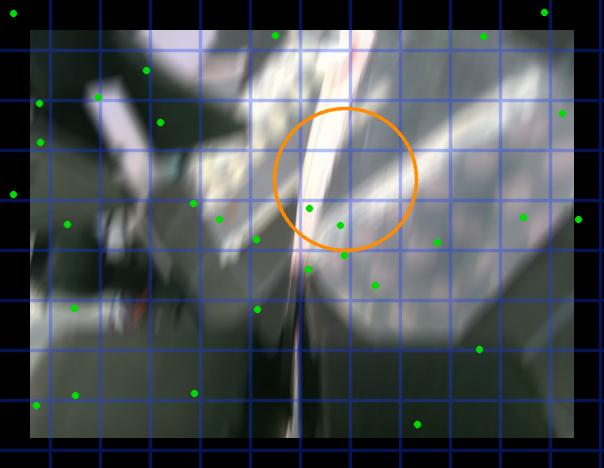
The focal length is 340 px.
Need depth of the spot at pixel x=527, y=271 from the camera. 0.237 metres
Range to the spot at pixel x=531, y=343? 0.225 metres
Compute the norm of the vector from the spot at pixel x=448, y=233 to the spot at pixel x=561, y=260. 0.078 metres
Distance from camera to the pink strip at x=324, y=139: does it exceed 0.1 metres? yes
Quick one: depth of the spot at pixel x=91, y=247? 0.402 metres
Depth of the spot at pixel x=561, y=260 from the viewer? 0.228 metres
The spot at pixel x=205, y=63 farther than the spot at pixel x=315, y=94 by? 0.184 metres
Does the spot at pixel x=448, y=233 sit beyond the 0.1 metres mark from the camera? yes
